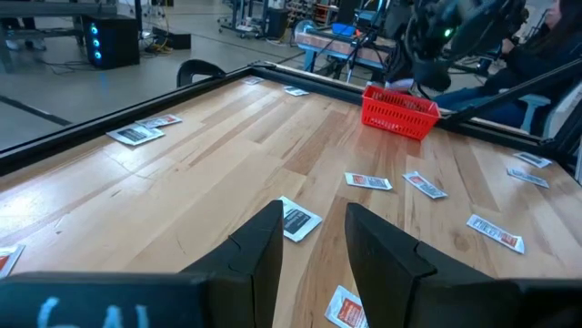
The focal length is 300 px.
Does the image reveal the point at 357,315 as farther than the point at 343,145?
No

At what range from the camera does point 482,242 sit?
34.7 centimetres

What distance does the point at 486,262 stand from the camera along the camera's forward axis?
12.50 inches

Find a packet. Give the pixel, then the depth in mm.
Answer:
(296, 220), 324 mm

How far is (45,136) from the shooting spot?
0.37 m

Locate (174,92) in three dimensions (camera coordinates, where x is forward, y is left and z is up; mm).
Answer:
(530, 215, 135)

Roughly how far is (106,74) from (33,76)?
0.53 meters

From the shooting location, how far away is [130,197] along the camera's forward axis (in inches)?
12.37

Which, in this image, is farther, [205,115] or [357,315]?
[205,115]

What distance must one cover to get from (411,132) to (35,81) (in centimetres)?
294.2

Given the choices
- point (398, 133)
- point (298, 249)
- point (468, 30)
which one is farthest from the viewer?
point (398, 133)

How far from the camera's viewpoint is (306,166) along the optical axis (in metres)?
0.42

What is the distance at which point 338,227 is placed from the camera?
32.7 cm

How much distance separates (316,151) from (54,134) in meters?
0.36

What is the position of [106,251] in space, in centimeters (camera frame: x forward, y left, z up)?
(25.3, 16.1, -7.3)

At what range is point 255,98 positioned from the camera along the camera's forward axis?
2.062ft

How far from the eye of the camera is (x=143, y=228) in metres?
0.28

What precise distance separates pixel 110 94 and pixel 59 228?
2524 mm
